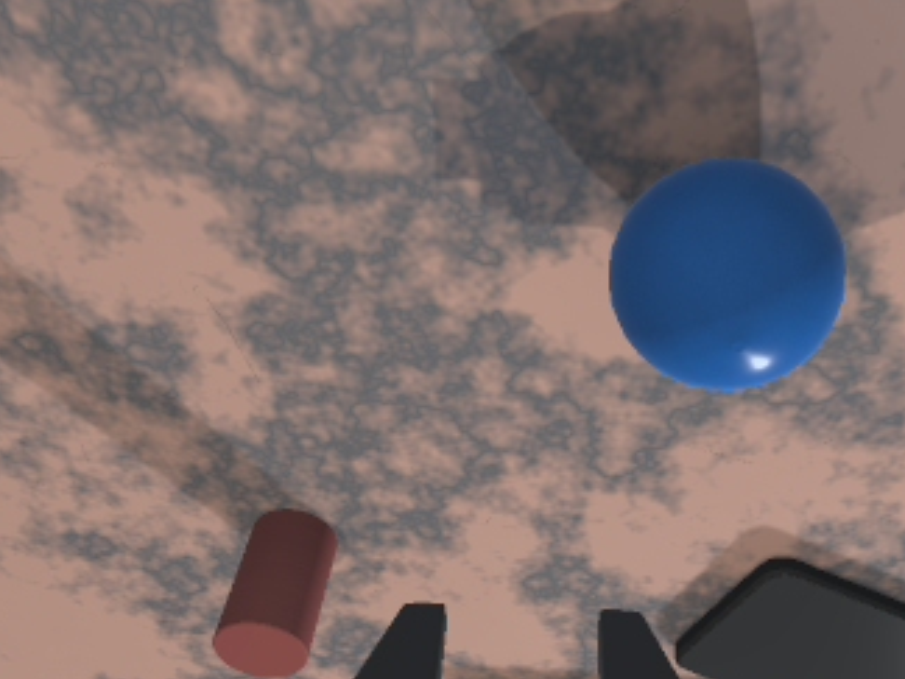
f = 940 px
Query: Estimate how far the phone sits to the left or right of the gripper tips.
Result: right 0.132 m
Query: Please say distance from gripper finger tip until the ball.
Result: 0.094 m
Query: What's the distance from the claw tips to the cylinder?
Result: 0.188 m
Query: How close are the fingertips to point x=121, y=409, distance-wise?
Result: 0.215 m
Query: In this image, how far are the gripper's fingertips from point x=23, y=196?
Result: 0.201 m
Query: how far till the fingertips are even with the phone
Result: 0.123 m
